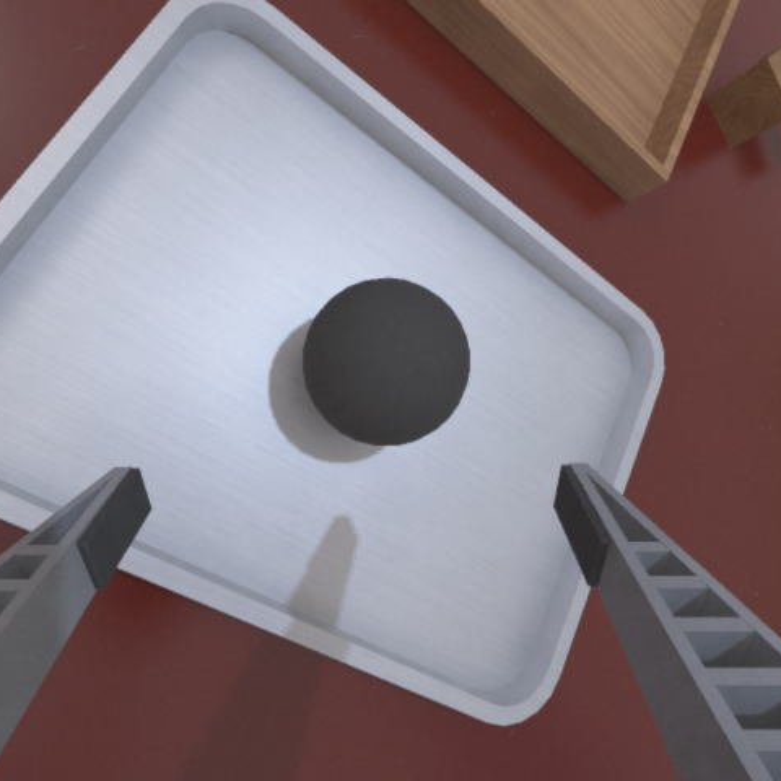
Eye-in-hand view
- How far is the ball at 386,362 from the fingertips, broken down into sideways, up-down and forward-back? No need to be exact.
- 1 centimetre right / 1 centimetre up / 5 centimetres forward
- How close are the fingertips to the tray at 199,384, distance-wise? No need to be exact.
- 10 centimetres
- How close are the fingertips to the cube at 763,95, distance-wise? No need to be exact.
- 39 centimetres
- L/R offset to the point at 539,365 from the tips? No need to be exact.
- 9 centimetres right
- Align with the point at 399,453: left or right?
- right
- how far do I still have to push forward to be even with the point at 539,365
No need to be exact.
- 14 centimetres
